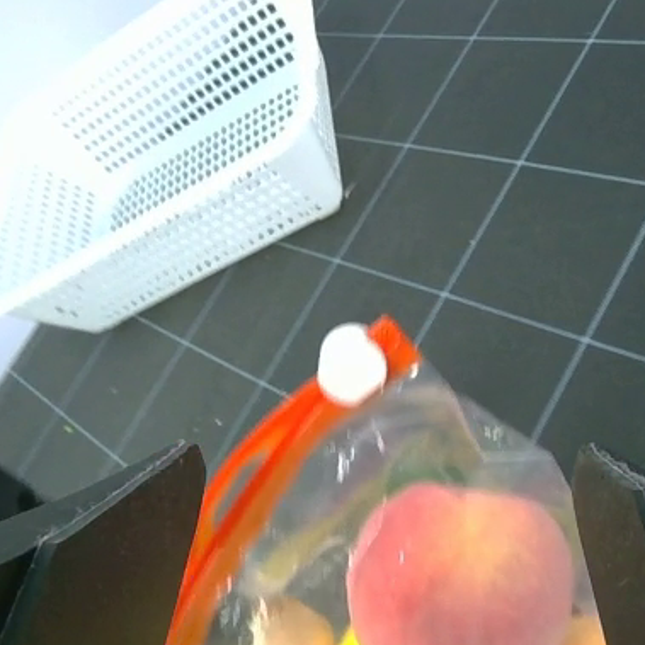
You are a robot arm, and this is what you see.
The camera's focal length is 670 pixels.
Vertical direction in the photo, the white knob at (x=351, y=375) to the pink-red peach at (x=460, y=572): down.
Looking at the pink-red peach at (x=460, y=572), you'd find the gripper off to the left in this shot.
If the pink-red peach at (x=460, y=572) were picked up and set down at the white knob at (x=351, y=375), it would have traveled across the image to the left.
